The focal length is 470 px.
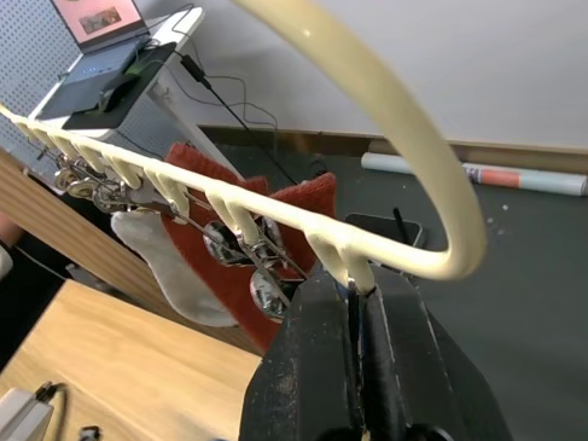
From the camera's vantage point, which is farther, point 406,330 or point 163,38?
point 163,38

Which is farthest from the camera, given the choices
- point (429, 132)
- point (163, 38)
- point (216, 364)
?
point (163, 38)

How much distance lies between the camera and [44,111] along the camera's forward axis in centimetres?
127.6

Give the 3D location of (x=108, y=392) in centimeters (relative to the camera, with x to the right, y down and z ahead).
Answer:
(-18.6, 17.2, 46.9)

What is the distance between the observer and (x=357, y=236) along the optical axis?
7.4 centimetres

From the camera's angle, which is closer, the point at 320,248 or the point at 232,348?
the point at 320,248

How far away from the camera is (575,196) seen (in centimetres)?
104.3

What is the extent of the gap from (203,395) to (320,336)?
0.368 metres

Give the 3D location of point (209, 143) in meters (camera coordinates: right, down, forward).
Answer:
(-0.217, -0.199, 1.221)

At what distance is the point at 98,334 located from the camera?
53.8 cm

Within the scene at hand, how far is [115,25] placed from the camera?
123.9 cm

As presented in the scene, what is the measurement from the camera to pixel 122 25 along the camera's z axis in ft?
4.009

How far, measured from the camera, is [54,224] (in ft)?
1.733

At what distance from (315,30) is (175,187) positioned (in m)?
0.064

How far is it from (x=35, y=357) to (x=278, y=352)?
621 mm

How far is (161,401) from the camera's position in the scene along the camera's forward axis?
422 mm

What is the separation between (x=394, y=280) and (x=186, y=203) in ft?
0.191
